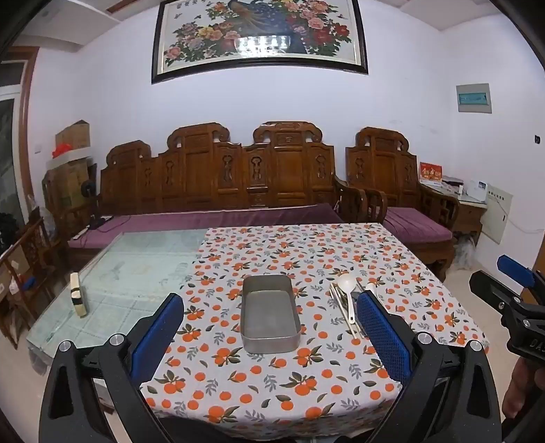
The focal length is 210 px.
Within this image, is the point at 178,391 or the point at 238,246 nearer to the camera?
the point at 178,391

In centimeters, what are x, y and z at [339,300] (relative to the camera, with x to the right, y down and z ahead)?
(17.6, 20.5, 51.4)

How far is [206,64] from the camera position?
132.4 cm

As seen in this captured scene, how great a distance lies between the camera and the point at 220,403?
0.264m

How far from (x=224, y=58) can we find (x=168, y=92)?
0.535 metres

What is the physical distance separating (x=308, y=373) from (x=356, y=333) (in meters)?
0.152

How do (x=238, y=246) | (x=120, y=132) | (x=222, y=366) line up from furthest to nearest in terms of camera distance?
(x=120, y=132) → (x=238, y=246) → (x=222, y=366)

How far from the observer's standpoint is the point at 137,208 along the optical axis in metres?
1.586

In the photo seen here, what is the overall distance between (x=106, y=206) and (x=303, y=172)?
1.810 meters

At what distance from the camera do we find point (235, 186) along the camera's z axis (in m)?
1.581

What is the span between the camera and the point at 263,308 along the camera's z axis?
49.9 centimetres

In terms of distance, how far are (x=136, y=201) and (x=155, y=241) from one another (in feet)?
3.269

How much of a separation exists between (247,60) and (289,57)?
326 millimetres

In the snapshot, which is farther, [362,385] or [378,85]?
[378,85]

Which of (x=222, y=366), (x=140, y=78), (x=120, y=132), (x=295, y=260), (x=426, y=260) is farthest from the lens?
(x=120, y=132)

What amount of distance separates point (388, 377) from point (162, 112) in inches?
80.29

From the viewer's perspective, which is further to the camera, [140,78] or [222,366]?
[140,78]

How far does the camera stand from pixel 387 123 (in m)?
1.490

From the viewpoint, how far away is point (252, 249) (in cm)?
78.7

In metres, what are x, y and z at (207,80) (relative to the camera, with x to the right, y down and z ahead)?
(-0.509, -1.131, 1.384)

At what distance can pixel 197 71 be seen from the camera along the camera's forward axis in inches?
52.84

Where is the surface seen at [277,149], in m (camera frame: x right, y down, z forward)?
(0.039, -0.540, 1.554)

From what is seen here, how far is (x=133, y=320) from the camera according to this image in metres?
0.435
